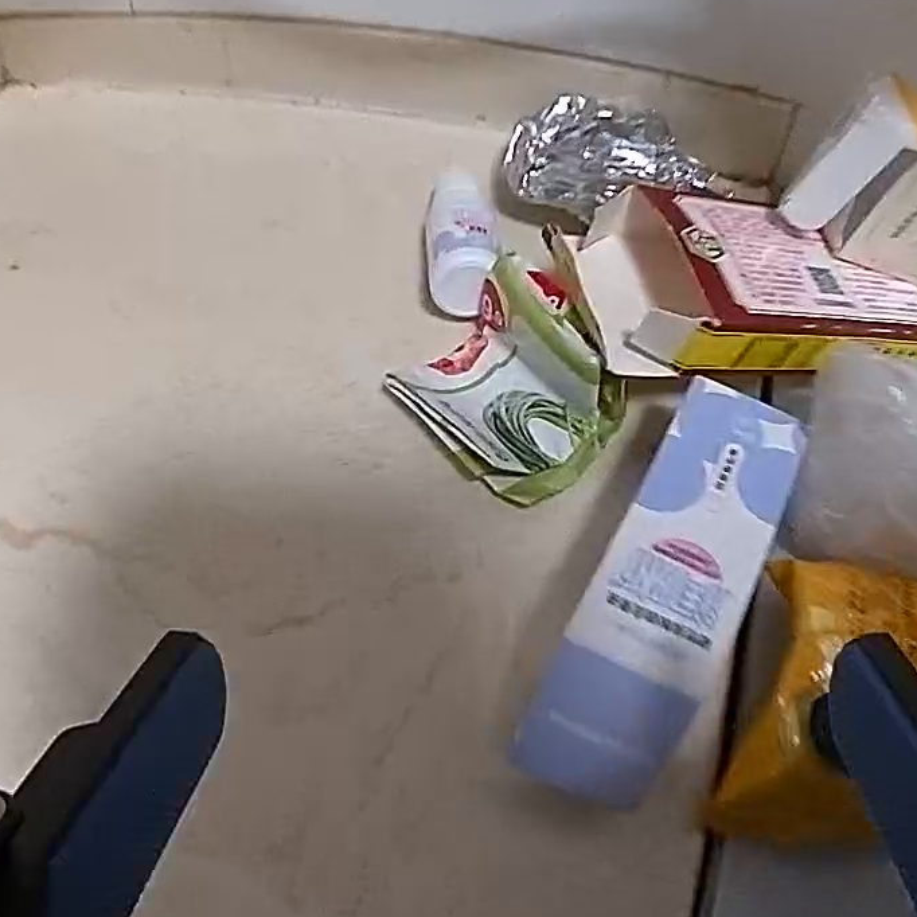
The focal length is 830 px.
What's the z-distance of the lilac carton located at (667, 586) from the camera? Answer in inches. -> 7 in.
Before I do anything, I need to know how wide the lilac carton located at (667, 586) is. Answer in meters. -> 0.04 m.
